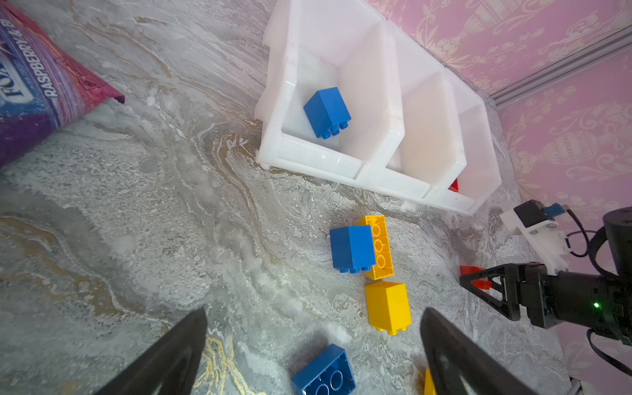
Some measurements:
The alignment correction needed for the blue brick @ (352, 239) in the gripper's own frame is 38 millimeters to the right and 48 millimeters down.
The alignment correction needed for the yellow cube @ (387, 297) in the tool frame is 75 millimeters to the right and 102 millimeters down.
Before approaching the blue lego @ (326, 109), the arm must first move 13 millimeters to the right and 57 millimeters up.
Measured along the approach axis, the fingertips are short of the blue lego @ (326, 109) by 186 millimeters.
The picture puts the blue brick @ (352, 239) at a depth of 219 millimeters.
